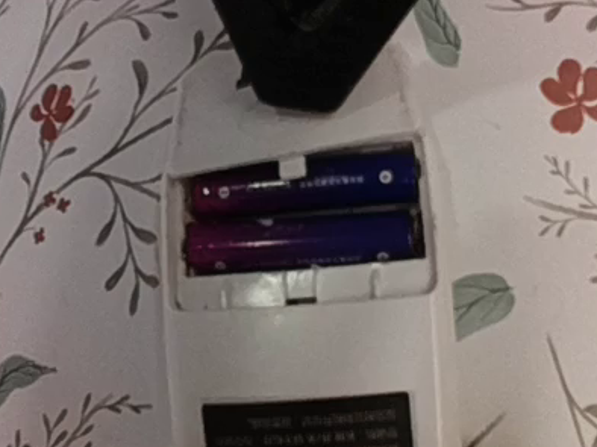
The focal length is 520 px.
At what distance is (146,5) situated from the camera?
0.417ft

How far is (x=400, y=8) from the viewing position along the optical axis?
72 millimetres

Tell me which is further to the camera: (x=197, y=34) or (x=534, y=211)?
(x=197, y=34)

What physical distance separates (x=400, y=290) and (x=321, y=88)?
0.122ft

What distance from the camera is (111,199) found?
0.119 m

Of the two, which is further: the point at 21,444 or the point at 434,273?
the point at 21,444

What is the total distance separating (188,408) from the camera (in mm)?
89

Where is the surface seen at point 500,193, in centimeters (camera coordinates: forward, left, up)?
(10.3, -4.2, 0.6)

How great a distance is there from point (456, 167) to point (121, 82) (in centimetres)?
8.4

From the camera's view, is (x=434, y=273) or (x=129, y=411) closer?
(x=434, y=273)

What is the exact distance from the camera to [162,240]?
98 mm

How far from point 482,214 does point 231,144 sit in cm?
5.3

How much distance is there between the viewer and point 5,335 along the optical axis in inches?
4.67

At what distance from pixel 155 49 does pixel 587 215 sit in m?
0.110

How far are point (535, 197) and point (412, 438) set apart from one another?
0.056 metres

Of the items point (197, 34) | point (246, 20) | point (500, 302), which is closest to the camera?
point (246, 20)

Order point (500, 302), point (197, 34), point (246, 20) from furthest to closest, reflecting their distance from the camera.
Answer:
point (197, 34)
point (500, 302)
point (246, 20)

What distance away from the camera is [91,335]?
0.114m

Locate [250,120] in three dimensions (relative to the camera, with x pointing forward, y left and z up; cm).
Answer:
(9.7, 0.9, 2.0)

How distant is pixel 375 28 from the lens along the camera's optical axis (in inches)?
3.00

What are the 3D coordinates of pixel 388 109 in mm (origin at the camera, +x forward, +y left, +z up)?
(92, -16, 21)

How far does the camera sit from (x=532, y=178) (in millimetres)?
102
